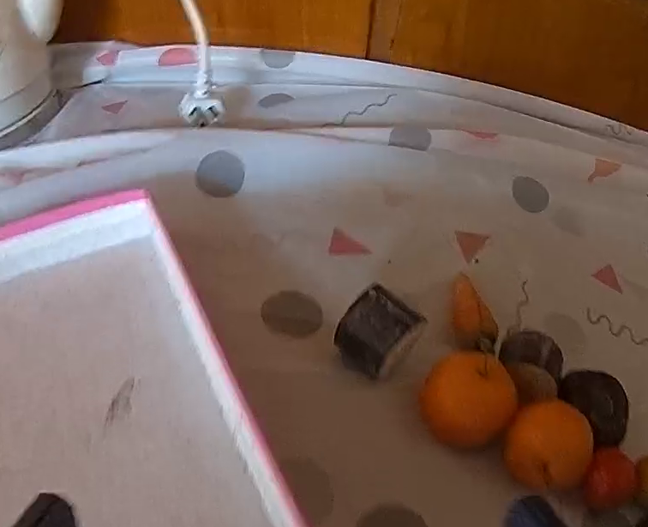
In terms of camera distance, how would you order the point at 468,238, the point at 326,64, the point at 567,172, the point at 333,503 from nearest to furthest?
1. the point at 333,503
2. the point at 468,238
3. the point at 567,172
4. the point at 326,64

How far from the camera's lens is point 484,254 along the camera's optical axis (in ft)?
1.06

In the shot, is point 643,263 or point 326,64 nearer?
point 643,263

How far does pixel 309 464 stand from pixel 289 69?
357 mm

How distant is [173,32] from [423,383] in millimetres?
398

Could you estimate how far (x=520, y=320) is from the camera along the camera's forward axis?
0.28 metres

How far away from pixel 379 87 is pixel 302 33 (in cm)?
8.8

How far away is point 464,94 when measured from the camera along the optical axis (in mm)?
456

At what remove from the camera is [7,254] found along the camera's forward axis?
0.25 metres

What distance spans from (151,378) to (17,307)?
0.303ft

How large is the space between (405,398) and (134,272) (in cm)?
15.2

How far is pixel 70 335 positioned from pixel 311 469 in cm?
13.2

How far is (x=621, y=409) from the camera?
21.9 cm

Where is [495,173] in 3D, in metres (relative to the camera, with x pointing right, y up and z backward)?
(0.126, 0.068, -0.372)

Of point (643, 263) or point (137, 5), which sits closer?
point (643, 263)

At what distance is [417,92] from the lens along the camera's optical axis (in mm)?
446

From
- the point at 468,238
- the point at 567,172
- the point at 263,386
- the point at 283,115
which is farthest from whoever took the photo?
the point at 283,115

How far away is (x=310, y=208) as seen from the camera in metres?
0.33

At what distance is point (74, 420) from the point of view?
0.651 ft

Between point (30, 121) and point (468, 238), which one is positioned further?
point (30, 121)

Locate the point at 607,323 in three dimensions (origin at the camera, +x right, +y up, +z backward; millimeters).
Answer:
(177, -31, -294)

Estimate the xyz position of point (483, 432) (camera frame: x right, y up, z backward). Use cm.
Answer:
(6.7, -6.8, -20.3)

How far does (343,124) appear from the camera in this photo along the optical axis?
0.41 meters
